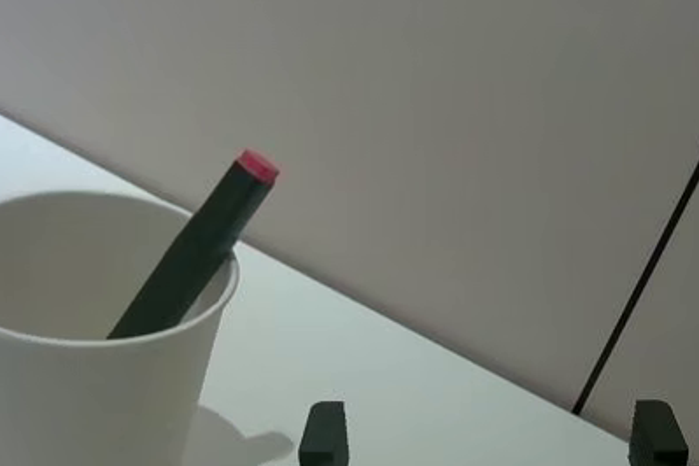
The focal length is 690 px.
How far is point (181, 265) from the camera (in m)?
0.232
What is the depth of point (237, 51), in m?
0.403
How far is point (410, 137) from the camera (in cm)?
38.4
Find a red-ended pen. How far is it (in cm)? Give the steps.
Pixel: (204, 242)
Edge pixels: (176, 240), (217, 269)
Span in the image = sqrt((217 - 176)^2 + (269 - 240)^2) = 50 px
Real span: about 1.7 cm
Depth = focal length * real span / span in the image = 690 * 1.7 / 50 = 23.5 cm
